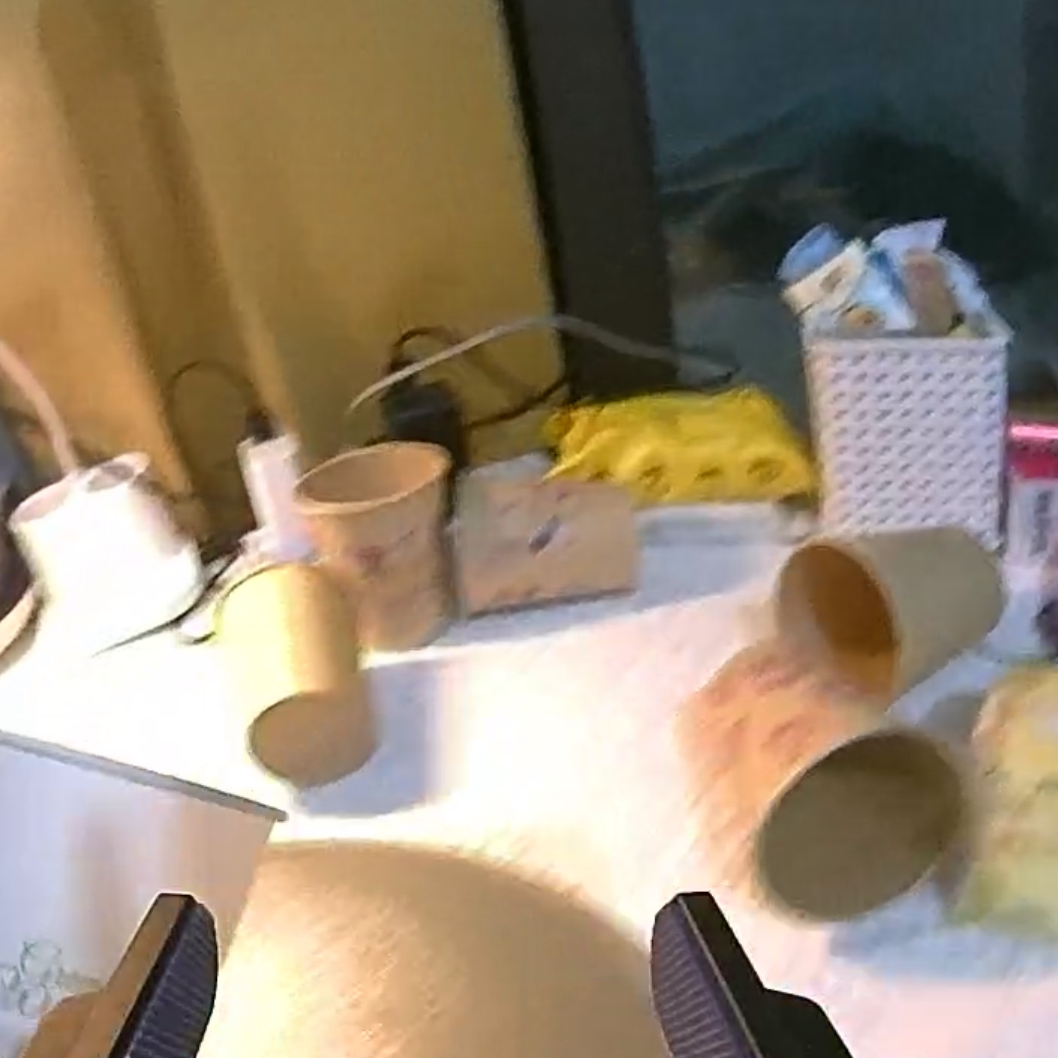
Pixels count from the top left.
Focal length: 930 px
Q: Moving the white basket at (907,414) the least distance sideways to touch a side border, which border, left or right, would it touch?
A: right
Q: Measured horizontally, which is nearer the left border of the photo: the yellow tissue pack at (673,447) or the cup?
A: the cup
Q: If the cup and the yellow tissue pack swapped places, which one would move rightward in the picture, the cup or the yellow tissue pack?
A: the cup
